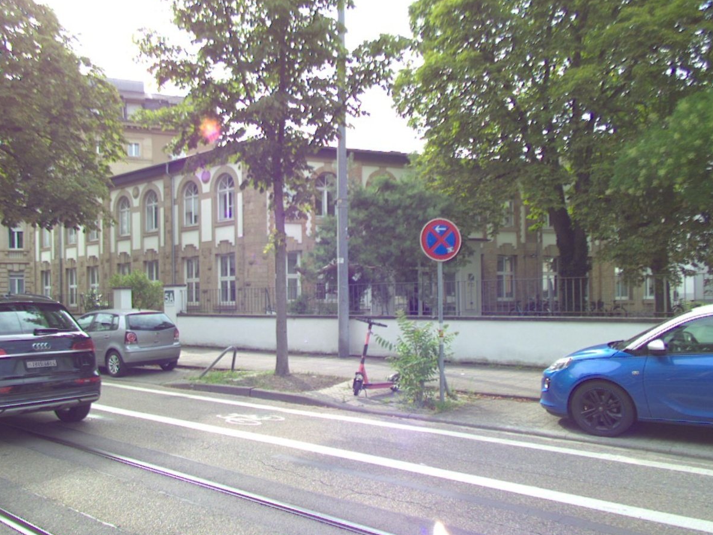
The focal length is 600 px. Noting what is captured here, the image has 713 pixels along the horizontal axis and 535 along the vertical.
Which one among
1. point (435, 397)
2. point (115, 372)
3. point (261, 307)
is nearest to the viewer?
point (115, 372)

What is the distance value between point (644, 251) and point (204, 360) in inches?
505

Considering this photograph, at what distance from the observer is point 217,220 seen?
26741mm

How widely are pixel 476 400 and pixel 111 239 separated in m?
26.9

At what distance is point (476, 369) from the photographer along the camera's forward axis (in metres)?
12.5

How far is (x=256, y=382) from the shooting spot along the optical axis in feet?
33.9

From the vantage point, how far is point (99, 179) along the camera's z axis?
859 inches

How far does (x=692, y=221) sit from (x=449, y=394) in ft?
51.8

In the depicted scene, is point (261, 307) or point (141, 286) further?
point (261, 307)

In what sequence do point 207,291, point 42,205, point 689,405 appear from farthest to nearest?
point 207,291
point 42,205
point 689,405

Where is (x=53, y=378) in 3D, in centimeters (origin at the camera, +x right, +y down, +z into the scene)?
(-286, 102, 531)

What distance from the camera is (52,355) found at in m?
5.21

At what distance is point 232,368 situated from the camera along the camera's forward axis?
42.8ft

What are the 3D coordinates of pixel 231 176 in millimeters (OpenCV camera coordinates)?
(-5503, -3911, 26021)

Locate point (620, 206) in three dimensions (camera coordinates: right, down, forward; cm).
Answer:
(767, -172, 1891)

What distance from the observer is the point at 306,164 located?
10738 mm

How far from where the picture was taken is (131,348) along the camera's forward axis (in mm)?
5897

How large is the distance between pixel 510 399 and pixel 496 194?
1261 centimetres

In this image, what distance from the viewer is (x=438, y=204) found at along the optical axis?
65.5 feet

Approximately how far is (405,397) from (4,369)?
603cm

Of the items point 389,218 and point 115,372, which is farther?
point 389,218

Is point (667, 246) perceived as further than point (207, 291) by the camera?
No

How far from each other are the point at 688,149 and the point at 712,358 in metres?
11.4
